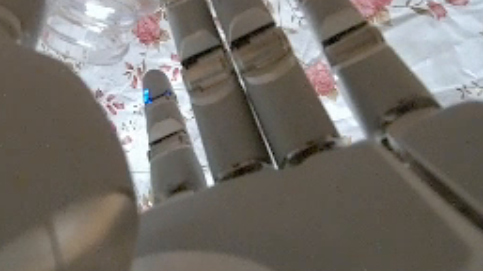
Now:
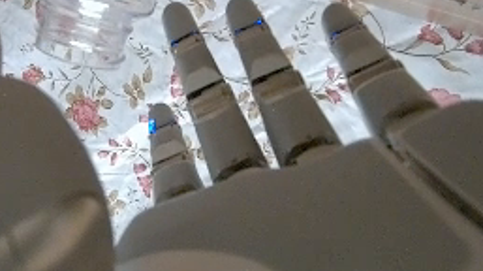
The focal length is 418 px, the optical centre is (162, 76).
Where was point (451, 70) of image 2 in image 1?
out of view
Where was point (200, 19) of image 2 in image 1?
out of view
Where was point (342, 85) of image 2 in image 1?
out of view
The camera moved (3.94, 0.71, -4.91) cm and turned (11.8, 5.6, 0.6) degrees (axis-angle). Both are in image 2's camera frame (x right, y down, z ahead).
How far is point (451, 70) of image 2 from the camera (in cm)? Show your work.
Match in image 1: out of view, so can't triangulate
Depth ≈ 53.5 cm
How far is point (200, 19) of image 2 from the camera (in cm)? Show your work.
Match in image 1: out of view, so can't triangulate
Depth ≈ 64.5 cm
